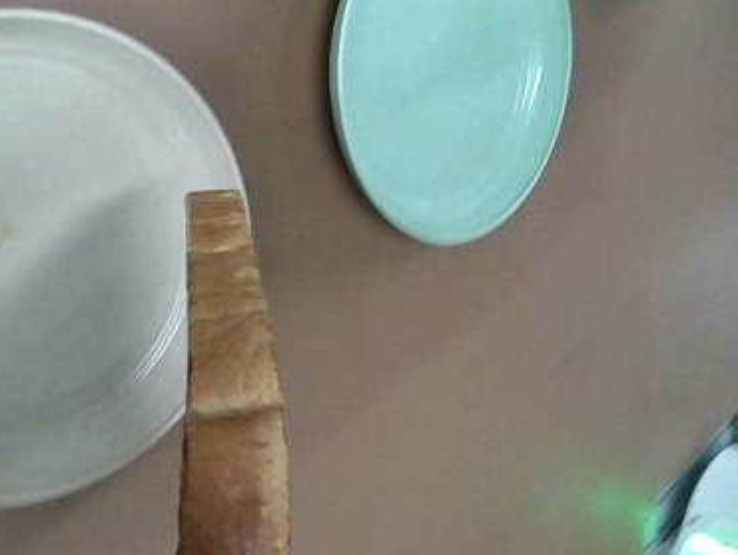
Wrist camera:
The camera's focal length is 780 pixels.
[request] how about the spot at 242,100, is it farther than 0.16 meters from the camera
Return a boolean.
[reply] true
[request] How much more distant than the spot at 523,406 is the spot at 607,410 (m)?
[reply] around 0.093 meters
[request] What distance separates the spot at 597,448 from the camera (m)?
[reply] around 0.702 meters
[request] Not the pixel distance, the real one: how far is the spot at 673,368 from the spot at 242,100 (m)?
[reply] around 0.560 meters
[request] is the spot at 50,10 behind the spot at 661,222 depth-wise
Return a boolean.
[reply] false
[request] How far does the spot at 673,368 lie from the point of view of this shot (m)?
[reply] around 0.774 meters
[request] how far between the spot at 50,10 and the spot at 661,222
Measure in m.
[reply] around 0.551 meters
